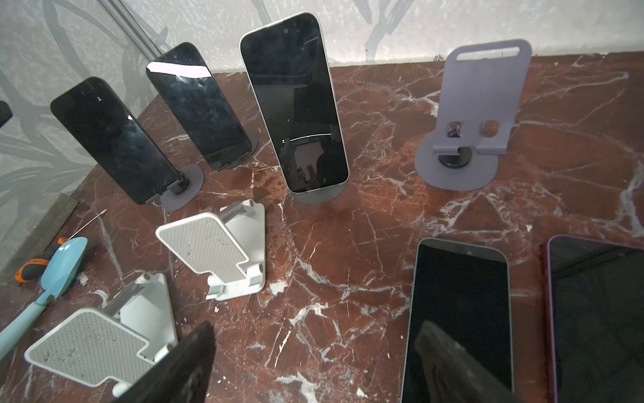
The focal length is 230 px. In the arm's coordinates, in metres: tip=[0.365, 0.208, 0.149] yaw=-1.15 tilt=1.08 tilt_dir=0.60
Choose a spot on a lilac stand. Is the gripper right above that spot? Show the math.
Lilac stand: pixel (467, 115)
Going straight down, the gripper lands at: (358, 348)
Offset right in the picture ≈ 0.126 m
Offset up in the picture ≈ 0.163 m
Picture right, in the arm's axes = (cos(yaw), sin(yaw)) = (cos(-1.15), sin(-1.15)) = (0.408, -0.913)
Picture up, in the arm's axes = (-sin(yaw), cos(yaw)) = (0.913, 0.408)
Move = offset right · picture right + offset up · picture up = 0.126 · (0.408, -0.913) + 0.163 · (0.913, 0.408) = (0.200, -0.049) m
Target = tip + move = (0.365, 0.208) + (0.200, -0.049) = (0.565, 0.159) m
Length of the move = √(0.200² + (-0.049)²) = 0.206 m
Lined up (within 0.02 m)? 0.206 ≥ 0.02, so no
